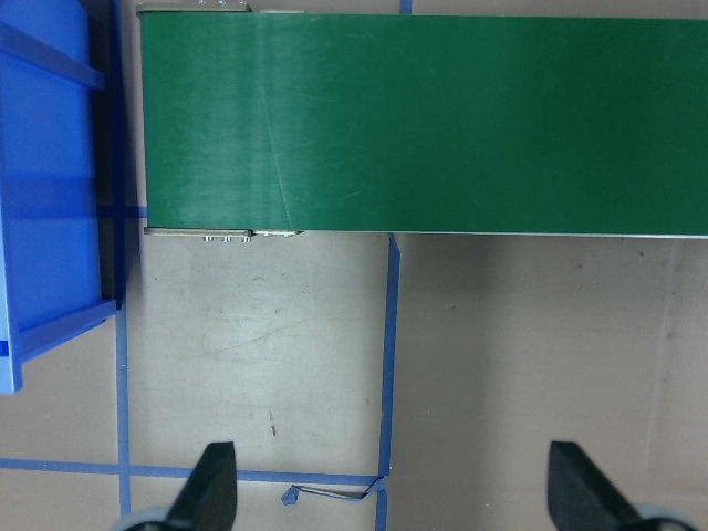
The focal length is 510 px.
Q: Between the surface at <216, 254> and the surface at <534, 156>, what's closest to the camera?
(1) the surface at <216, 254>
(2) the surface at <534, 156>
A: 2
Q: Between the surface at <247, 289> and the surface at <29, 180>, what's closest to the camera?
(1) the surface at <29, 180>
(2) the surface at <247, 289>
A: 1
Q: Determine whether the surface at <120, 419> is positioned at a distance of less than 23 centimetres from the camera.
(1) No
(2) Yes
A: 1
